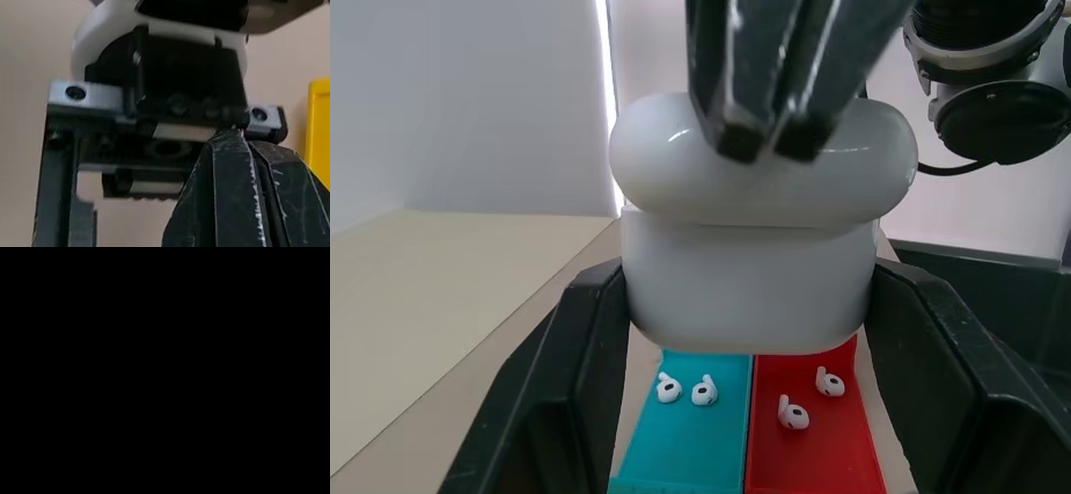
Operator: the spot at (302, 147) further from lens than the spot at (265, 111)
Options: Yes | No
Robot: Yes
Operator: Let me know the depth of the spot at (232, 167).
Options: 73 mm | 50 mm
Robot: 73 mm
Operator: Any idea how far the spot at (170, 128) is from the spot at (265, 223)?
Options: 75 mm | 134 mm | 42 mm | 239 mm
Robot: 75 mm
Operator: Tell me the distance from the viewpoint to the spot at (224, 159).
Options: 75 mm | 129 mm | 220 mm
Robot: 75 mm
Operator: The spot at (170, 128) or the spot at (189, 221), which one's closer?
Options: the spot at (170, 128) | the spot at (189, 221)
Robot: the spot at (189, 221)
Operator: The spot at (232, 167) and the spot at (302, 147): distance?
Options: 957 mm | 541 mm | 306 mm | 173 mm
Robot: 306 mm
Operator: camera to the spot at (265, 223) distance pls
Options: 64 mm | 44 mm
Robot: 64 mm
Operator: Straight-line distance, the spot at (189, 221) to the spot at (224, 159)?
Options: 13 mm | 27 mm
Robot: 13 mm
